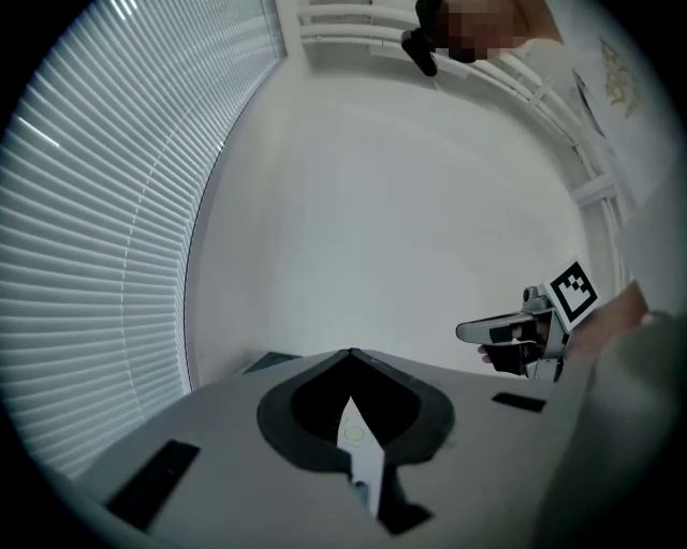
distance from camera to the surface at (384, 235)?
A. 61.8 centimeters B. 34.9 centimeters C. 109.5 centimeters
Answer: A. 61.8 centimeters
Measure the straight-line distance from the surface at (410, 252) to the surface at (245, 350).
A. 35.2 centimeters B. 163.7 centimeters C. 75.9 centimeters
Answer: C. 75.9 centimeters
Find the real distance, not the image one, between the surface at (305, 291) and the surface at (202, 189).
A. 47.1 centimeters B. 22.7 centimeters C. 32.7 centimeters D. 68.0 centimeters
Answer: A. 47.1 centimeters
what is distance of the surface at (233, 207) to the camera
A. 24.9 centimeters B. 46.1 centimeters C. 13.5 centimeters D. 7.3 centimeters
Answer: B. 46.1 centimeters
